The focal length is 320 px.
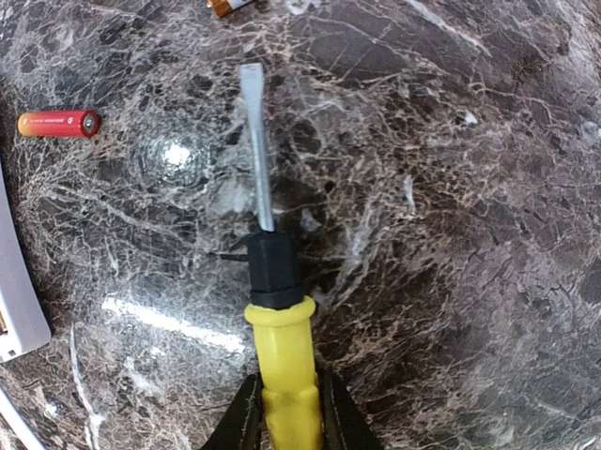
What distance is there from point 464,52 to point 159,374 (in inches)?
6.09

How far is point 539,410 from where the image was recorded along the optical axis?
8.6 cm

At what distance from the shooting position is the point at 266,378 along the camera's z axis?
0.081 meters

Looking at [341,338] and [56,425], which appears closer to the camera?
[341,338]

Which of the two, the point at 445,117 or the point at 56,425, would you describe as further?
the point at 56,425

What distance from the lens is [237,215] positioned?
0.096 m

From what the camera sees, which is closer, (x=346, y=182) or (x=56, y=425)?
(x=346, y=182)

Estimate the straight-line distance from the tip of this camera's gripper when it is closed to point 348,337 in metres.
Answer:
0.024

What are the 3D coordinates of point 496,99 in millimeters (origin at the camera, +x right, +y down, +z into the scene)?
(66, -40, 84)

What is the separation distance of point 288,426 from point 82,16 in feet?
0.579

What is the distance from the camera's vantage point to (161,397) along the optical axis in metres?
0.104

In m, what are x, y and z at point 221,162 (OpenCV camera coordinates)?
(-0.022, -0.019, 0.096)

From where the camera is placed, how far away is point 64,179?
10.5cm

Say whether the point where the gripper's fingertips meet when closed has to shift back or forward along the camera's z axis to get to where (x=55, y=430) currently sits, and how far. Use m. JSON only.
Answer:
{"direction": "forward", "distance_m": 0.023}

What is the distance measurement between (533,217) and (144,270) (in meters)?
0.131

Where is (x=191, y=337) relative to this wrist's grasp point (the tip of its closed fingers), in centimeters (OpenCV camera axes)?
(-3.4, -1.4, 0.7)

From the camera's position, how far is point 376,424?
0.094m

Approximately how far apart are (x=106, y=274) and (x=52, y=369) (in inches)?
2.69

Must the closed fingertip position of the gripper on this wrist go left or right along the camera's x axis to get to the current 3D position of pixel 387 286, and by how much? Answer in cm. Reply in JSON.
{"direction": "right", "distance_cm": 2.8}

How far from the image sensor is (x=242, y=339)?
0.322ft

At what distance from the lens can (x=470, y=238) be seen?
87 mm

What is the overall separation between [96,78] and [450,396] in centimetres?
17.5

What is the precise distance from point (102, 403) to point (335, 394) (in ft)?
0.346

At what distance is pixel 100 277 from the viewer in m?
0.104

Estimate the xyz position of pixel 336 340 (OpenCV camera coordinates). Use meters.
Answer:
(0.014, 0.036, 0.094)
